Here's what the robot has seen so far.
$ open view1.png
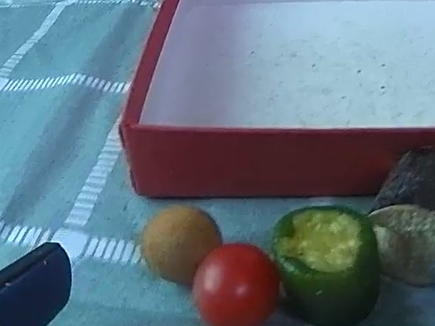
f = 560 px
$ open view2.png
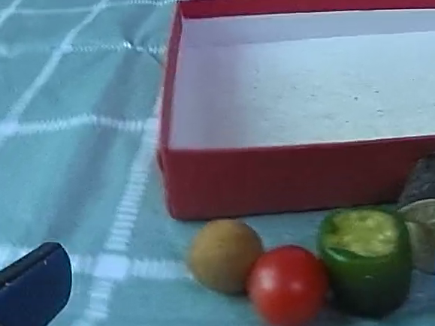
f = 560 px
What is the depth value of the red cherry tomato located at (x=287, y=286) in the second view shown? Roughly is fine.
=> roughly 17 cm
